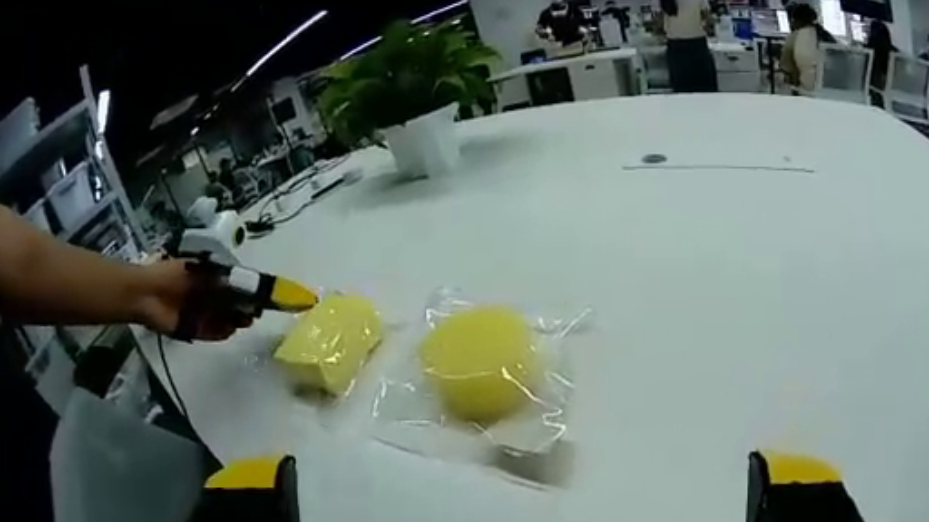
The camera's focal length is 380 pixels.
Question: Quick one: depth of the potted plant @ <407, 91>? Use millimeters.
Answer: 619 mm

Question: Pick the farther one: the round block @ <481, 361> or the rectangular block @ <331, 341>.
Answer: the rectangular block

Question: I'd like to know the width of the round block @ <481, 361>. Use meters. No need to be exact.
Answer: 0.08 m

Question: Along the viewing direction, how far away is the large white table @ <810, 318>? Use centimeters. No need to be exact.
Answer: 23 cm

